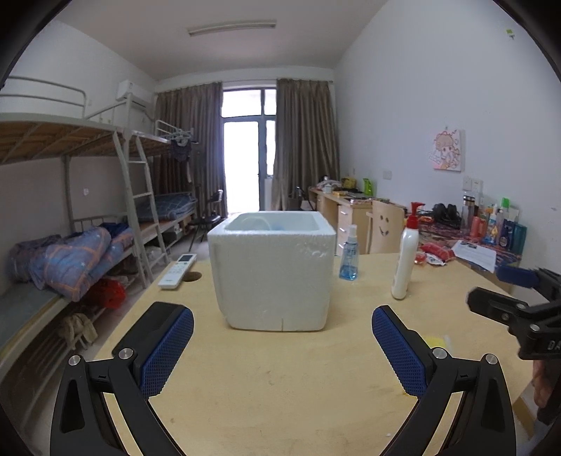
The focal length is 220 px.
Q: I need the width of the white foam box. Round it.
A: 17 cm
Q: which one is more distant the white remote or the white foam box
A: the white remote
